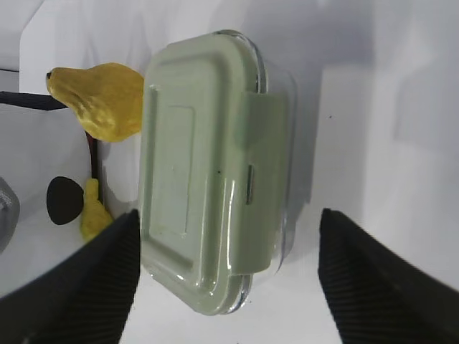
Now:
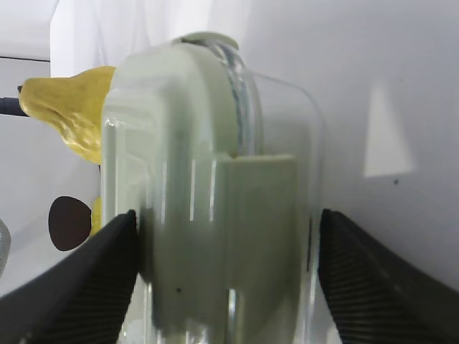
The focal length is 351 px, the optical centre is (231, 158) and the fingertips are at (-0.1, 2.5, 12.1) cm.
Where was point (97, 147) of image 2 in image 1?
[108, 125]
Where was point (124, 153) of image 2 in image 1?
[165, 108]
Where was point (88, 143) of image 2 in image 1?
[100, 121]
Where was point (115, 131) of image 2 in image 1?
[157, 94]
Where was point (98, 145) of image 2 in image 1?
[110, 123]
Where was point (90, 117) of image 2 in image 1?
[104, 100]
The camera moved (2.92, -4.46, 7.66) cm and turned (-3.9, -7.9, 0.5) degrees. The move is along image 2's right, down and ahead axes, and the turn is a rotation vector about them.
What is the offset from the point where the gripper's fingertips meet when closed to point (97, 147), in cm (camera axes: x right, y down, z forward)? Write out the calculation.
Match in image 1: (108, 125)
Lens distortion: small
Without the rotation = (108, 125) rotated by (3.9, 7.9, -0.5) degrees = (159, 103)
Parallax in x = 159 - 97 = 62 px
Pixels from centre = 159 - 231 = -72 px
Depth = (focal length × move right - pixels from centre × move ahead) / parallax = (351 × 2.92 - (-72) × 7.66) / 62 = (1024.92 - (-551.52)) / 62 = 1576.44 / 62 = 25.4 cm
Right of the camera = (x - centre x) × depth / focal length = (97 - 231) × 25.4 / 351 = -9.7 cm
Down from the camera = (y - centre y) × depth / focal length = (147 - 158) × 25.4 / 351 = -0.8 cm
Offset = (right, down, depth) - fingertips = (-9.7, -0.8, 25.4) - (-0.1, 2.5, 12.1) = (-9.6, -3.3, 13.3) cm
Between the fingers? no
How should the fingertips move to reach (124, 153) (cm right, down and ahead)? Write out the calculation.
Match in image 1: (165, 108)
Lens distortion: small
Without the rotation = (165, 108) rotated by (3.9, 7.9, -0.5) degrees = (213, 85)
Parallax in x = 213 - 124 = 89 px
Pixels from centre = 213 - 231 = -18 px
Depth = (focal length × move right - pixels from centre × move ahead) / parallax = (351 × 2.92 - (-18) × 7.66) / 89 = (1024.92 - (-137.88)) / 89 = 1162.8 / 89 = 13.1 cm
Right of the camera = (x - centre x) × depth / focal length = (124 - 231) × 13.1 / 351 = -4.0 cm
Down from the camera = (y - centre y) × depth / focal length = (153 - 158) × 13.1 / 351 = -0.2 cm
Offset = (right, down, depth) - fingertips = (-4.0, -0.2, 13.1) - (-0.1, 2.5, 12.1) = (-3.9, -2.7, 1.0) cm
Between the fingers? no
